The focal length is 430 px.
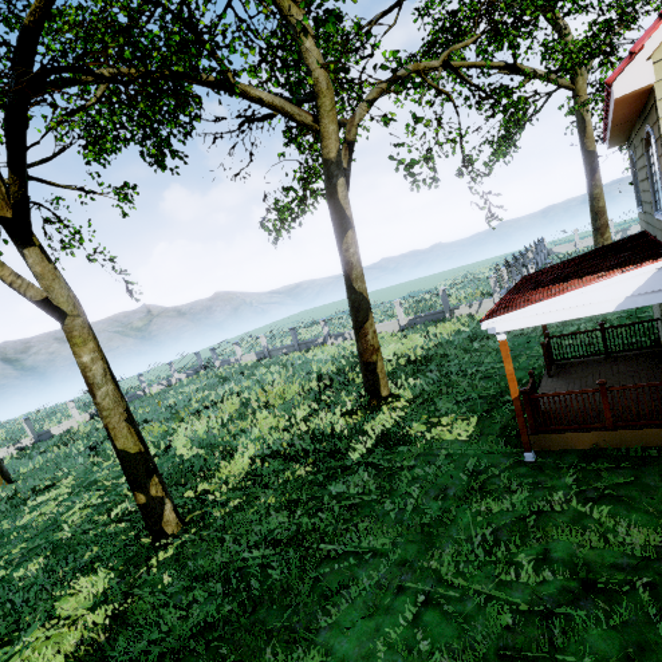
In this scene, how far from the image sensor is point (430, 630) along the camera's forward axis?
5436mm

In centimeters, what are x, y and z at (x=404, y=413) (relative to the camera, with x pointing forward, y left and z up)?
(1390, -241, -277)

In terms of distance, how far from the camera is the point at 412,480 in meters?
9.53

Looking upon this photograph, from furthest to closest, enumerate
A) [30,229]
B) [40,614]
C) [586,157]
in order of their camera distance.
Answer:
[586,157] → [30,229] → [40,614]

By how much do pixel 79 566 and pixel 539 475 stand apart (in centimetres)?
1106

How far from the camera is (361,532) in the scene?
7.98 meters

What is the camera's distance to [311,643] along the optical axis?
5.82 metres

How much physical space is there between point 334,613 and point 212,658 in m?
1.90

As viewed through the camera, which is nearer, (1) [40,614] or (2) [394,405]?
(1) [40,614]

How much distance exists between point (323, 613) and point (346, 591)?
19.9 inches

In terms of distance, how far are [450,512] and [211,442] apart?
1223cm

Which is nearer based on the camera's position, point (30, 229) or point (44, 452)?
point (30, 229)

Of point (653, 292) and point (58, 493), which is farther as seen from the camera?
point (58, 493)

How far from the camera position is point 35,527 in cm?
1361

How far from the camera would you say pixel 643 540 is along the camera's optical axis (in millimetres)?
5838

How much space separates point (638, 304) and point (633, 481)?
306 cm

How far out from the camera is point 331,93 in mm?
14371

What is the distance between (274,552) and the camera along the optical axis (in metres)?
8.35

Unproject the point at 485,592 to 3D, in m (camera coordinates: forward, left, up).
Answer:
(5.78, -2.21, -3.76)

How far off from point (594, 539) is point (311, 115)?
1392cm

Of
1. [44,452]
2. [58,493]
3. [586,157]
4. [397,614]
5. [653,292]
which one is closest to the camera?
[397,614]

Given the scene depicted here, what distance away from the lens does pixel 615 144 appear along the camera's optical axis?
41.7ft

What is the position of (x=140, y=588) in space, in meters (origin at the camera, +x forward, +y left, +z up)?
(8.54, 3.97, -5.39)
